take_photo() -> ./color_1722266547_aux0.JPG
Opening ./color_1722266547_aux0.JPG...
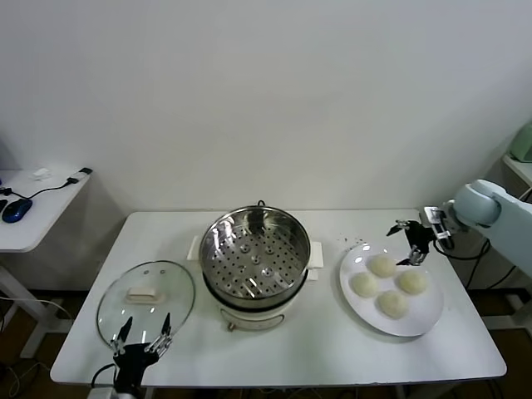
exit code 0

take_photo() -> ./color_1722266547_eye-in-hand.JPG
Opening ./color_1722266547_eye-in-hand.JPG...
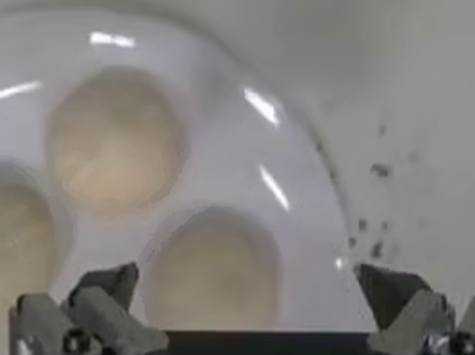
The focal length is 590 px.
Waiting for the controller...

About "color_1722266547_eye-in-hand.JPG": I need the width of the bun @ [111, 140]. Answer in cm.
7.9 centimetres
